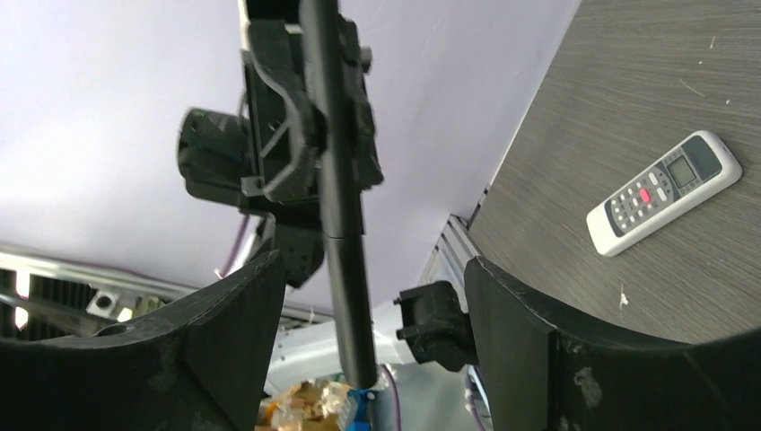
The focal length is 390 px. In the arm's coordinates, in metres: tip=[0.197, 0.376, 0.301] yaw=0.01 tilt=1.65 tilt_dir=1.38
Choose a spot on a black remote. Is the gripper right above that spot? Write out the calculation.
Black remote: at (338, 206)
Going straight down, the gripper lands at: (374, 260)
Gap right in the image ≈ 0.014 m (as if seen from straight overhead; perspective puts the point's pixel left of the landing spot)
Gap up in the image ≈ 0.007 m
Image right, in the arm's axes = (cos(yaw), sin(yaw)) = (cos(0.01), sin(0.01)) = (1.000, 0.010)
Image up, in the arm's axes = (-sin(yaw), cos(yaw)) = (-0.010, 1.000)
Move = gap right × image right + gap up × image up = 0.014 × (1.000, 0.010) + 0.007 × (-0.010, 1.000) = (0.014, 0.007) m
New position = tip + move = (0.197, 0.376) + (0.014, 0.007) = (0.211, 0.383) m
Distance to move = √(0.014² + 0.007²) = 0.016 m
Lined up (within 0.02 m)? 0.016 < 0.02, so yes
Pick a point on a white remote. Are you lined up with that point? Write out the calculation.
White remote: at (664, 191)
Going straight down, the gripper lands at: (374, 260)
Gap right in the image ≈ 0.021 m
Gap up in the image ≈ 0.171 m
Image right, in the arm's axes = (cos(yaw), sin(yaw)) = (cos(0.01), sin(0.01)) = (1.000, 0.010)
Image up, in the arm's axes = (-sin(yaw), cos(yaw)) = (-0.010, 1.000)
Move = gap right × image right + gap up × image up = 0.021 × (1.000, 0.010) + 0.171 × (-0.010, 1.000) = (0.019, 0.171) m
New position = tip + move = (0.197, 0.376) + (0.019, 0.171) = (0.216, 0.547) m
Distance to move = √(0.019² + 0.171²) = 0.172 m
Lined up (within 0.02 m)? 0.172 ≥ 0.02, so no
